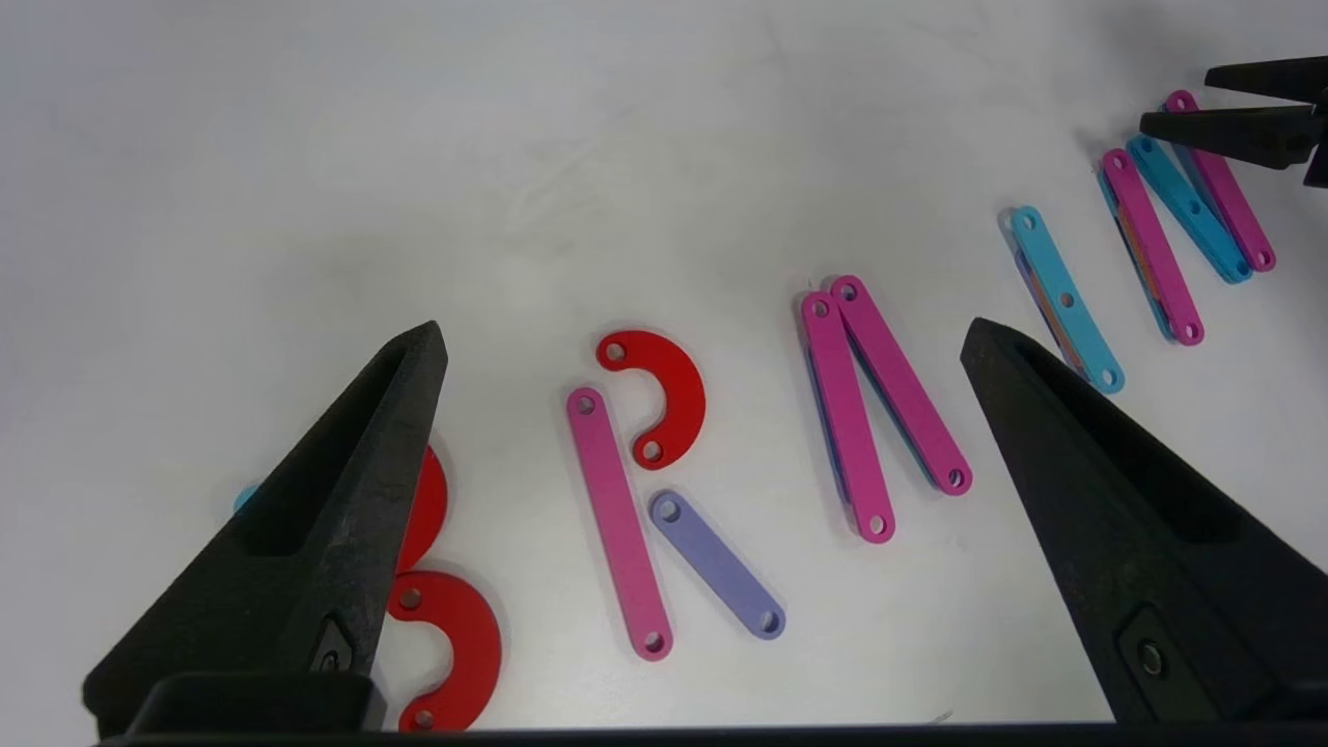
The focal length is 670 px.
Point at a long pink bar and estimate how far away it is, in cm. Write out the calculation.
Pixel: (823, 323)
Edges: (814, 293), (878, 542)
Size in the image = √((878 - 814)² + (542 - 293)²) = 257 px
Actual size ≈ 12.9 cm
Depth = focal length × actual size / size in the image = 670 × 12.9 / 257 = 33.6 cm
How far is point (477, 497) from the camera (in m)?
0.302
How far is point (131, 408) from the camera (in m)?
0.276
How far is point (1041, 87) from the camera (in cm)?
42.2
